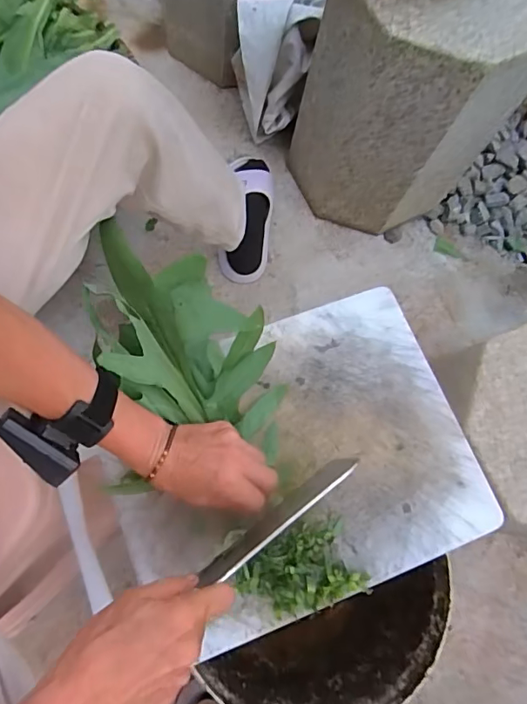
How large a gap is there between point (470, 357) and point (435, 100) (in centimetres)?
31.2

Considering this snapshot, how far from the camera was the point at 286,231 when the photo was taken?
2.845 feet

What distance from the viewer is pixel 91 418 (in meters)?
0.36

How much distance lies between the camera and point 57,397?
0.34 m

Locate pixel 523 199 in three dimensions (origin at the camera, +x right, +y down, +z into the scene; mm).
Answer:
(484, -285, 928)

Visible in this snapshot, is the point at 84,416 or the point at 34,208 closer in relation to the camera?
the point at 84,416

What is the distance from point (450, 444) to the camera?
1.667 ft

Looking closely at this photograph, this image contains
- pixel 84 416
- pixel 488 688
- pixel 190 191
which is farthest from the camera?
pixel 488 688

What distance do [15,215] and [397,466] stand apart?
428mm

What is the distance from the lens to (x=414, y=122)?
62.2cm

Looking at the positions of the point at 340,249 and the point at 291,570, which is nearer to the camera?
the point at 291,570

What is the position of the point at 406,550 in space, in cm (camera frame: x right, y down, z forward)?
(13.7, 19.1, 47.4)

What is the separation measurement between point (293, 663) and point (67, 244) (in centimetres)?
53.4

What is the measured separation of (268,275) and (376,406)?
38.6 cm

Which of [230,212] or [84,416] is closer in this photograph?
[84,416]

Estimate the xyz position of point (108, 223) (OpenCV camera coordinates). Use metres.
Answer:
(-0.153, -0.126, 0.473)

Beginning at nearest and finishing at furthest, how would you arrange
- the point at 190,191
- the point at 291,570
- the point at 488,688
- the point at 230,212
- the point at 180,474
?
the point at 180,474 < the point at 291,570 < the point at 190,191 < the point at 230,212 < the point at 488,688

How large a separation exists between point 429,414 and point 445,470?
0.06 m

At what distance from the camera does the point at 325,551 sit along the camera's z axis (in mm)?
463

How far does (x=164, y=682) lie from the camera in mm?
312

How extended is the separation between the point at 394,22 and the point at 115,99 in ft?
1.05

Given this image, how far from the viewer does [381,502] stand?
0.48 metres

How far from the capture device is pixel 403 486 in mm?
491
